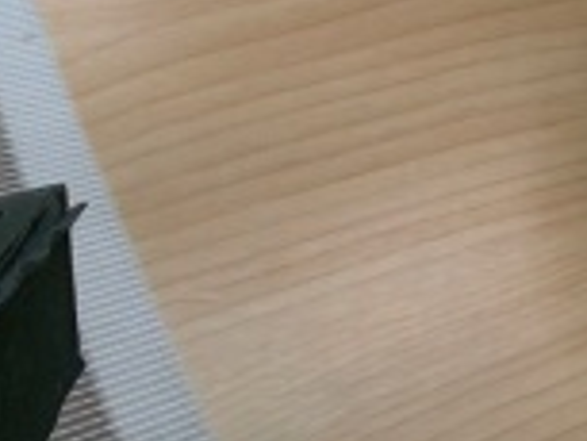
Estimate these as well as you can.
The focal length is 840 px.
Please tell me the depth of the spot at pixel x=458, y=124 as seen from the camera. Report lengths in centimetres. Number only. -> 19.6
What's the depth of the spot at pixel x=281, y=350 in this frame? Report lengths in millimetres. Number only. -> 154
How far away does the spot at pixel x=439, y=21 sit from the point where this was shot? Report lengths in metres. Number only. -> 0.215
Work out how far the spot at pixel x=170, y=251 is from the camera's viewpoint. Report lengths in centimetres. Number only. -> 16.1
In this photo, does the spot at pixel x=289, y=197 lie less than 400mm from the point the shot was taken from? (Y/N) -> Y
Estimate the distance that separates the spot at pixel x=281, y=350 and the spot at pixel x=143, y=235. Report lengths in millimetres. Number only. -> 35
